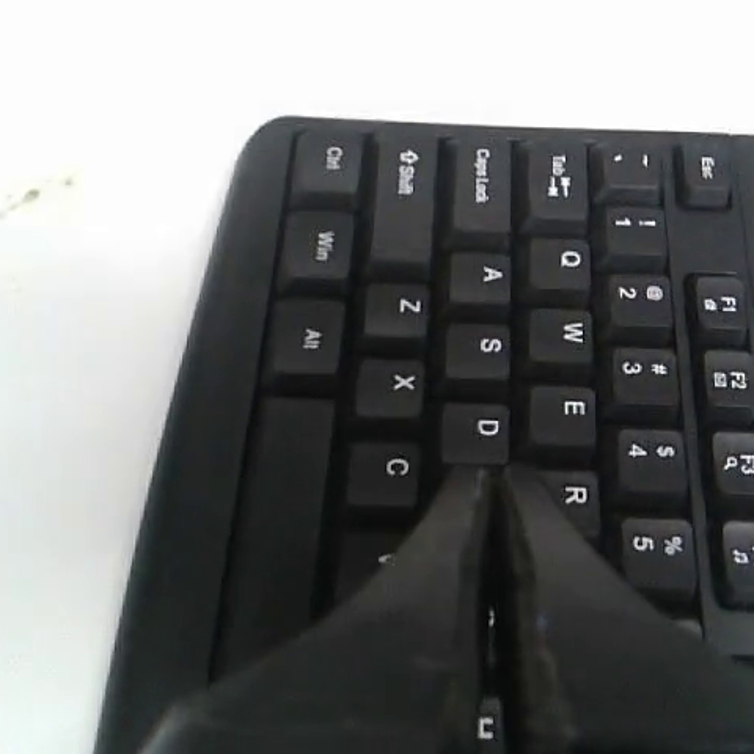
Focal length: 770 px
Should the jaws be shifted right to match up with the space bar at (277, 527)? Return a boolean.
False
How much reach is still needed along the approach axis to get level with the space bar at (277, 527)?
I'd say 3.5 centimeters.
